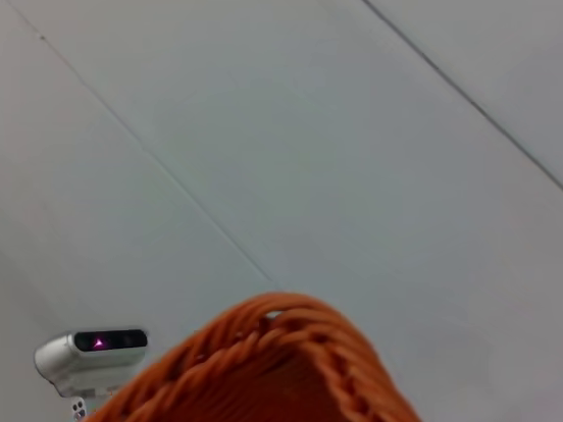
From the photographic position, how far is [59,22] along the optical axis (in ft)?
2.473

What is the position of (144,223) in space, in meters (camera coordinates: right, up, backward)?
(-0.178, -0.017, -0.803)

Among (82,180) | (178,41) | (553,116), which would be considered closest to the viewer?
(553,116)

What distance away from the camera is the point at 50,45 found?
778 mm

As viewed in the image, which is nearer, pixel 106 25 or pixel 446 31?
pixel 446 31

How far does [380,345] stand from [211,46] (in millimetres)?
362

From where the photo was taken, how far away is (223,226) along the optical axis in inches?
28.54

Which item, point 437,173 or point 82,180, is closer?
point 437,173

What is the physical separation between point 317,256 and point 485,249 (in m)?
0.182

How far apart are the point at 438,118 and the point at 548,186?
10.5 cm

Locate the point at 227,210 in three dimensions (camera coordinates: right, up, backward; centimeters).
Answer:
(-6.2, 0.1, -71.2)

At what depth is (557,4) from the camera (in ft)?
1.488

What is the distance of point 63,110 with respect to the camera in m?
0.809

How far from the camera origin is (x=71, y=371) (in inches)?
20.02

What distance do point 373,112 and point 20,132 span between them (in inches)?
21.64

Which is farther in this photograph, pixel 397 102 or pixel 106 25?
pixel 106 25

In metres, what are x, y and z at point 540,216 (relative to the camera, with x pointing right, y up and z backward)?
(0.215, -0.005, -0.517)

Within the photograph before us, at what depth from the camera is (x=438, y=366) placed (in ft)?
2.072

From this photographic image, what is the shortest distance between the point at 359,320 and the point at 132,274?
1.142 feet

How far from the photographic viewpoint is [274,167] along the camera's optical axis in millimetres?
651

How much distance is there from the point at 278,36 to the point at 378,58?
0.105 metres

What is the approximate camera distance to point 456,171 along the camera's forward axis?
541 mm

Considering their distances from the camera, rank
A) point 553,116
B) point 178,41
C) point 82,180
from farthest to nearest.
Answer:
point 82,180 > point 178,41 > point 553,116
